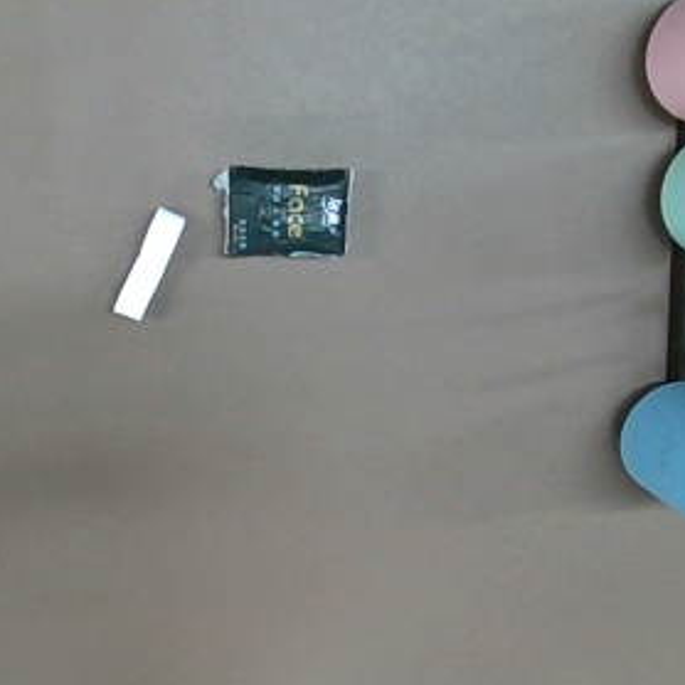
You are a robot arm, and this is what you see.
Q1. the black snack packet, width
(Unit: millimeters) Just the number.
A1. 51

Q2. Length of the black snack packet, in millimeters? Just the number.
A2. 75

